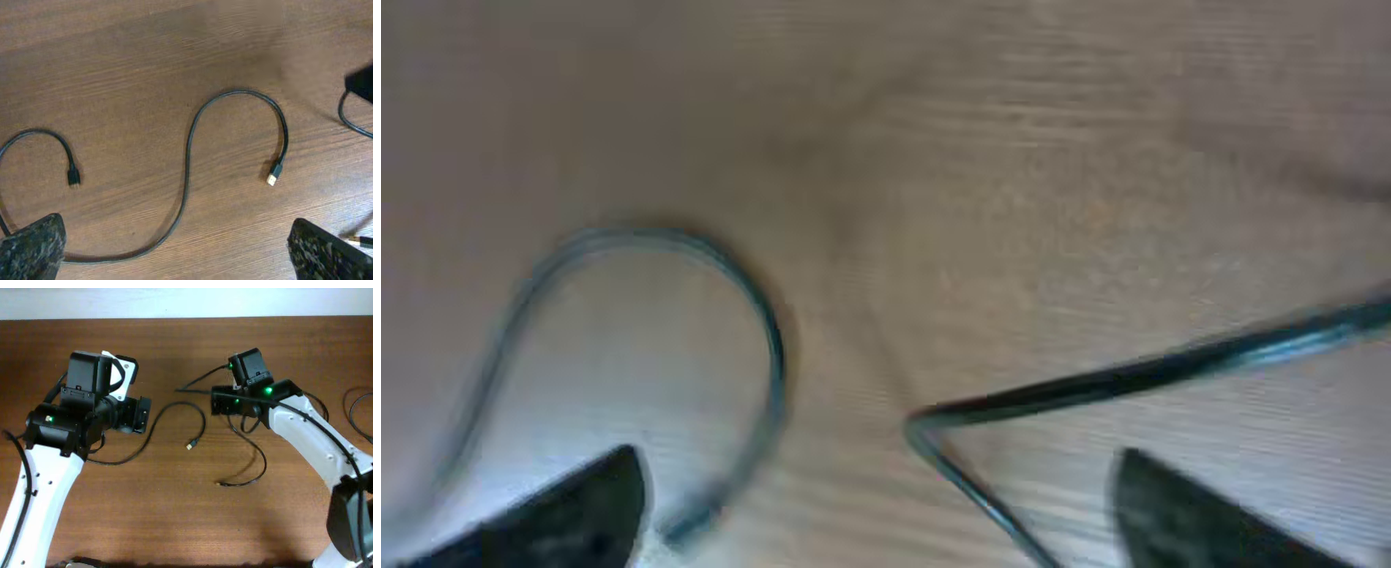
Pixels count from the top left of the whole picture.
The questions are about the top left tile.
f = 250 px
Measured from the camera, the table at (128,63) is 37.9cm away.
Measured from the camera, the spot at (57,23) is 38.9cm away.
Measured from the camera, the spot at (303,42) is 38.8cm away.
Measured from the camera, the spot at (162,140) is 35.8cm away.
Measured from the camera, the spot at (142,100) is 36.9cm away.
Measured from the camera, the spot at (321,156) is 35.7cm away.
